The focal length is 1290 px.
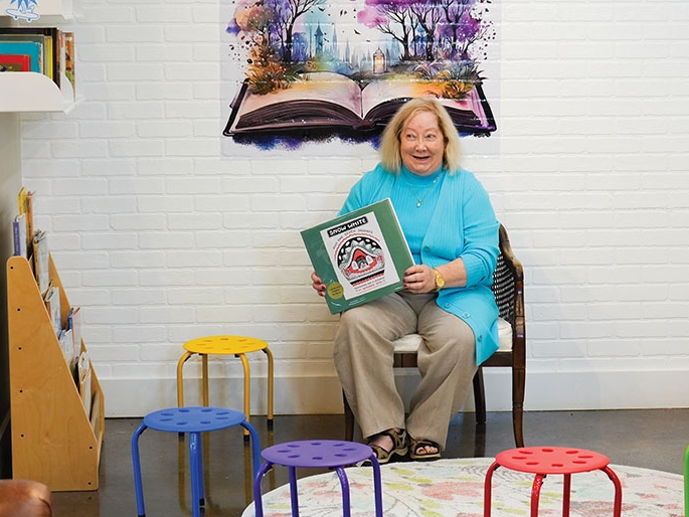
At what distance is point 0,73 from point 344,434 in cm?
185

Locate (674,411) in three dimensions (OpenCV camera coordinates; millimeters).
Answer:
(1331, 619, 5203)

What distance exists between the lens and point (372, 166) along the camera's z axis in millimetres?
5077

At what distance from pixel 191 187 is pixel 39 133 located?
0.62 meters

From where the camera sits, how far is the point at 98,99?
4.98 metres

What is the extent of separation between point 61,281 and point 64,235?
18 centimetres

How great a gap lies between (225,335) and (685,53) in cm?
212

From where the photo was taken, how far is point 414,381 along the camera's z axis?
5.19 meters

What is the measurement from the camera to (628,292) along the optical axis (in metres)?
5.20

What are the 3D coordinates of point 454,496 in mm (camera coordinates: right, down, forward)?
(346, 751, 4062)

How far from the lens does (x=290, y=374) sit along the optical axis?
5.18m

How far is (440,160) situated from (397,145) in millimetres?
169

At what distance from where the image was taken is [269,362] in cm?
493

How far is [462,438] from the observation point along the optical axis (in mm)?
4829

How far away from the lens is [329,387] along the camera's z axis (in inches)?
204

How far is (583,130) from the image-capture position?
5100 millimetres

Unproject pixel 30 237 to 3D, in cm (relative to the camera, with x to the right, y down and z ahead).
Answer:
(-111, -7, 454)

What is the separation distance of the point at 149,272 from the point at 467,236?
50.8 inches
